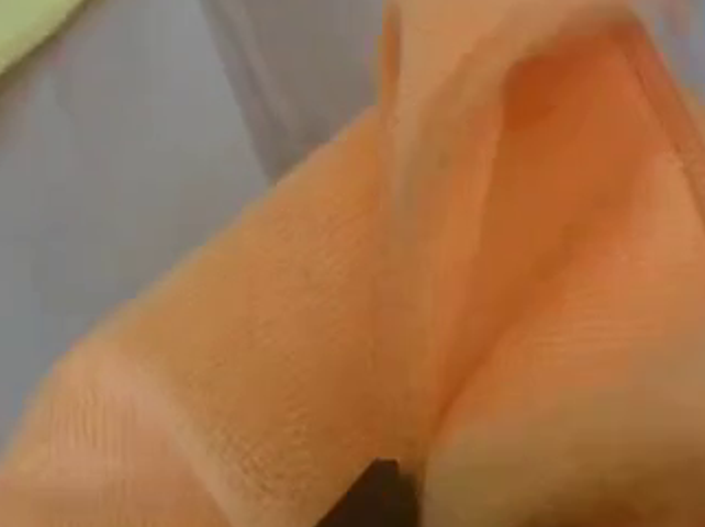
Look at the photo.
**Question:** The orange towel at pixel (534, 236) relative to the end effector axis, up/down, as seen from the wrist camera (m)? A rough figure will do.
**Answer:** It's 0.03 metres up.

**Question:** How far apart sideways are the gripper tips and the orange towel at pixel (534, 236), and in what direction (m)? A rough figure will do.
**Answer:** Close to 0.02 metres right.

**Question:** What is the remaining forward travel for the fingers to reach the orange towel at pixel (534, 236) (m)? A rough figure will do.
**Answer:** Something like 0.02 metres.

